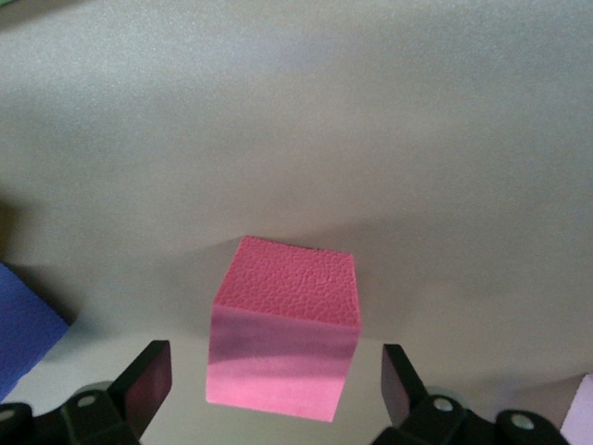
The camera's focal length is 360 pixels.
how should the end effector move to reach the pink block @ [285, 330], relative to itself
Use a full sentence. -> The displacement from the fingertips to the pink block @ [285, 330] in the end-effector frame is 0.5 centimetres to the right, 2.2 centimetres up and 1.7 centimetres back.
